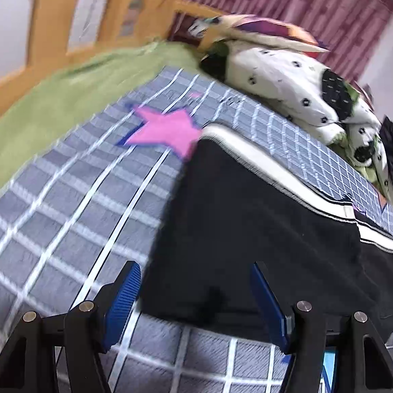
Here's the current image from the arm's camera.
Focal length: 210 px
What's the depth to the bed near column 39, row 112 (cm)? 22.6
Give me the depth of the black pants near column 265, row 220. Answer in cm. 23.1
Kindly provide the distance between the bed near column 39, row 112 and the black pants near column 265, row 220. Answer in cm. 34.9
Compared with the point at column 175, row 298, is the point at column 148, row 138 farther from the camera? Yep.
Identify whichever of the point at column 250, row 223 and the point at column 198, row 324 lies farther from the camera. point at column 250, row 223
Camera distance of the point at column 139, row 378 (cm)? 9.6
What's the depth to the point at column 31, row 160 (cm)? 17.0
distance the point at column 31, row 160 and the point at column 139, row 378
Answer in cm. 22.6
